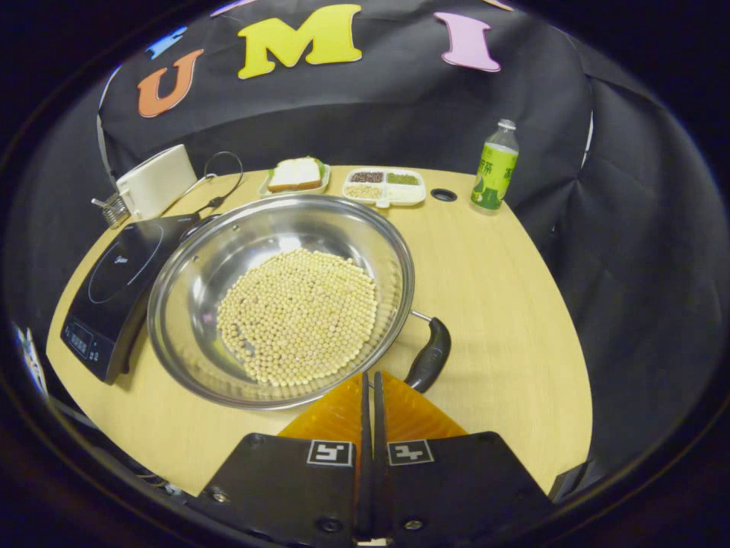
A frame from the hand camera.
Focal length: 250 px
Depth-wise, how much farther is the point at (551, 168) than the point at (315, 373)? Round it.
34 cm.

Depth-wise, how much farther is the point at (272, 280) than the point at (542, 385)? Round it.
9 cm.

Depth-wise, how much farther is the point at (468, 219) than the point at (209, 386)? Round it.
24 cm.

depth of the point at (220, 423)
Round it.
17 cm.

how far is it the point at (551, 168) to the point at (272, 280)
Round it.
85 cm.

